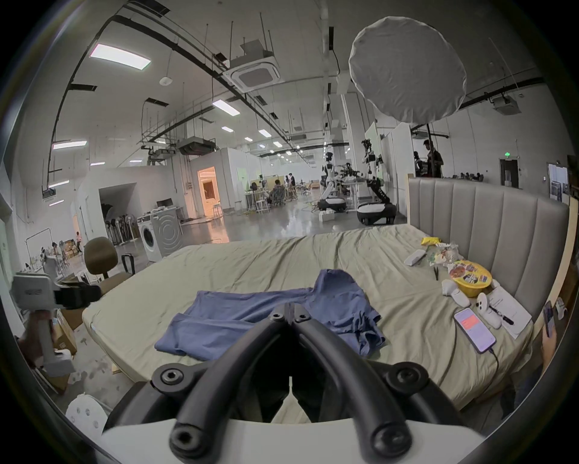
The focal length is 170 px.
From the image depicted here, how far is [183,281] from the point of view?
75.3 cm

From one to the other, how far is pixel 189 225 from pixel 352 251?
6941mm

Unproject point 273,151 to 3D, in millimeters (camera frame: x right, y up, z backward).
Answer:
(-773, 3802, -7534)

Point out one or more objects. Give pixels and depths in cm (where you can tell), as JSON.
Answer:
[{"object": "phone", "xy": [475, 329]}, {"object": "shirt", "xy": [249, 310], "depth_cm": 51.4}, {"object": "yellow bowl", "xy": [469, 277]}, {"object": "padded grey headboard", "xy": [485, 225]}]

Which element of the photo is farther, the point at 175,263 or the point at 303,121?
the point at 303,121

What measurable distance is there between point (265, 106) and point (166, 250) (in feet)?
25.321

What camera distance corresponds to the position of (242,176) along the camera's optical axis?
24.821 ft

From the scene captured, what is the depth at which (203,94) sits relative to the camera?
4.557 m

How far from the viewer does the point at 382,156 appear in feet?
11.824

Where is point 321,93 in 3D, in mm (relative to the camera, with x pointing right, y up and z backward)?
(1382, 6046, -5808)

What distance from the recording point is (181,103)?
4.694 meters

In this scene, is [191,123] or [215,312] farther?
[191,123]

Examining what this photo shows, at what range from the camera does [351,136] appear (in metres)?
5.295

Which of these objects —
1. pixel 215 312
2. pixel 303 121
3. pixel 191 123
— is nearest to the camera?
pixel 215 312

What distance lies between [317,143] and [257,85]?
513.5 cm

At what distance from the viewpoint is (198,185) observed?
23.842ft

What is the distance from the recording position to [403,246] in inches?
30.82

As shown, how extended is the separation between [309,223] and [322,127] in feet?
19.645
